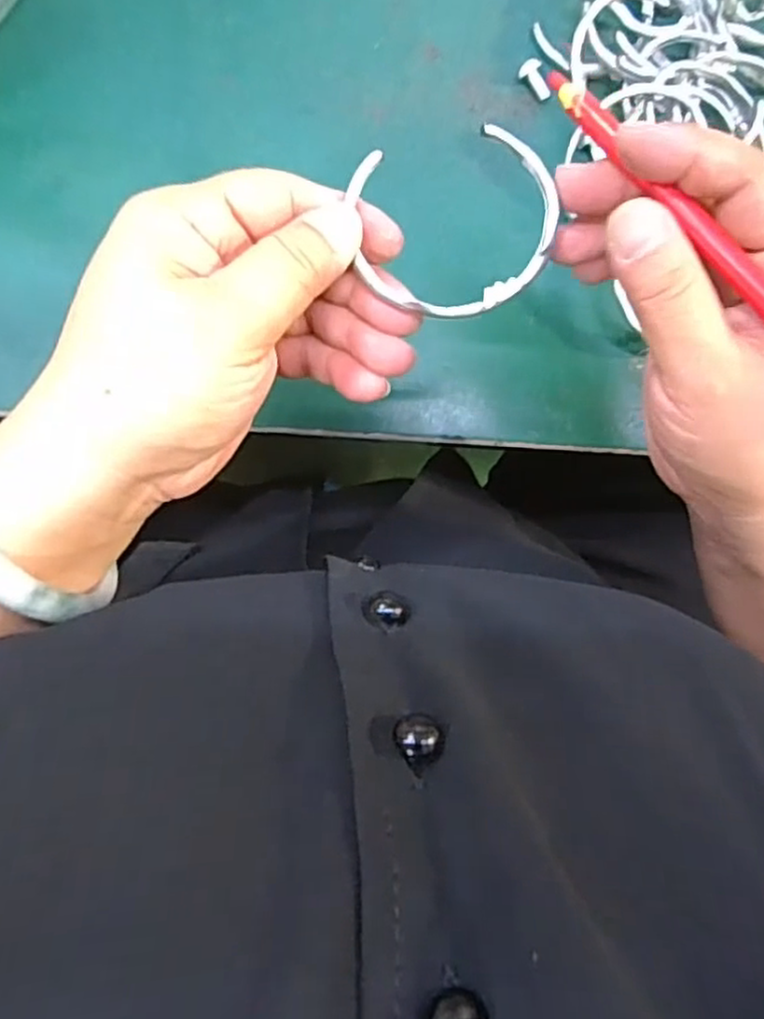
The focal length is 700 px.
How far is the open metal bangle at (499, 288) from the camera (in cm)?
22.0
